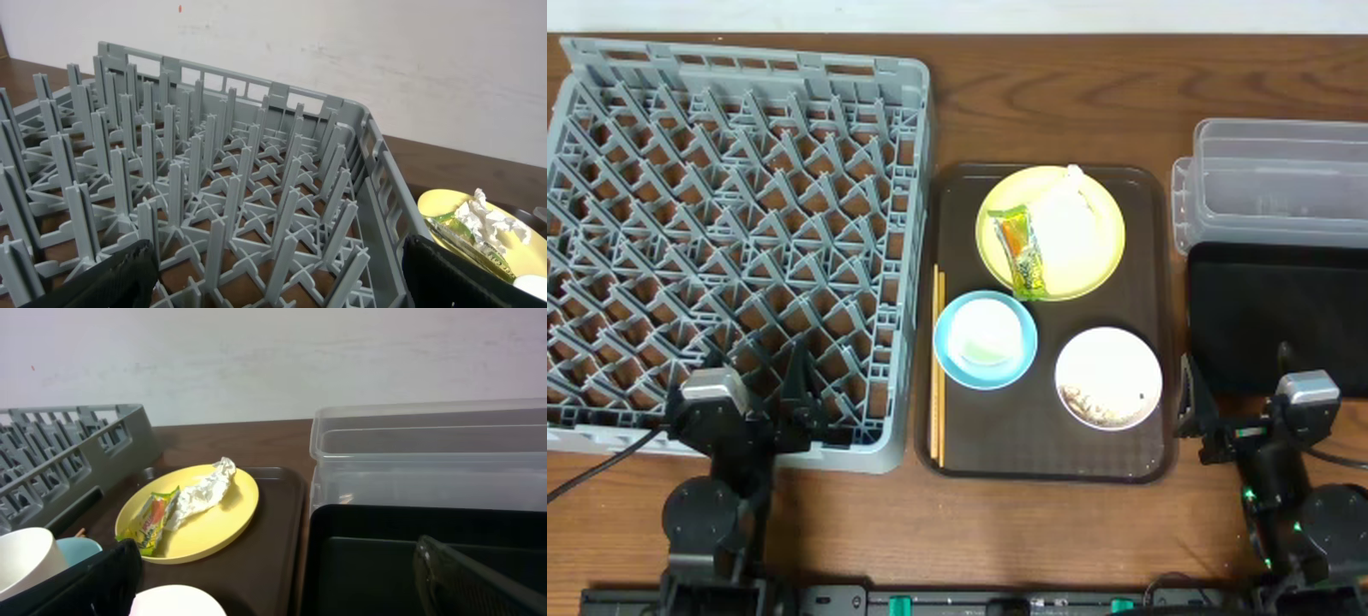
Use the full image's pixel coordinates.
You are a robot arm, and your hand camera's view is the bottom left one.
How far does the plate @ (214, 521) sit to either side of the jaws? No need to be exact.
Left 75 mm
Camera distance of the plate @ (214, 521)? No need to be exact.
357 mm
